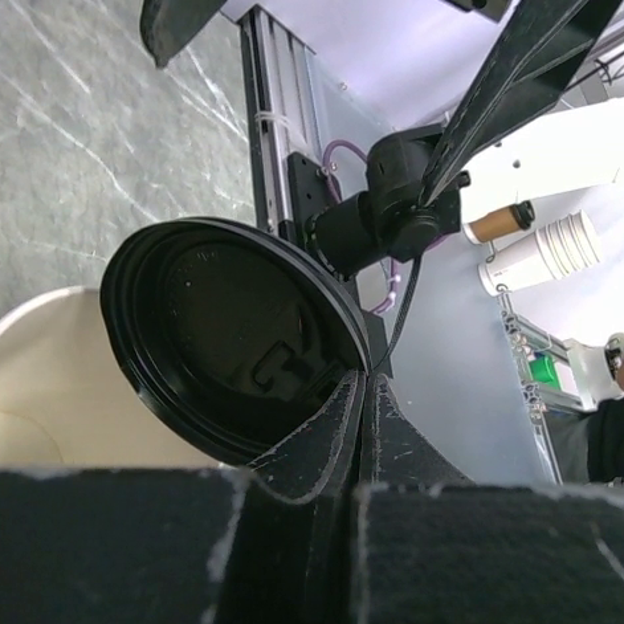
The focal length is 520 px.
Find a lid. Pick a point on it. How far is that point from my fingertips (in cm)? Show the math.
Where the fingertips would meet: pixel (368, 383), depth ≈ 14.9 cm
Lid: pixel (236, 337), depth ≈ 16.3 cm
Forward = object depth - fingertip depth = 16.3 - 14.9 = 1.4 cm
Right of the fingertips ≈ -4.2 cm
Down from the fingertips ≈ -1.3 cm
Distance = sqrt(forward^2 + right^2 + down^2) = sqrt(1.4^2 + (-4.2)^2 + (-1.3)^2) = 4.6 cm
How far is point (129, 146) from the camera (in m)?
0.35
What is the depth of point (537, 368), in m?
0.90
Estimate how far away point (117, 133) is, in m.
0.34
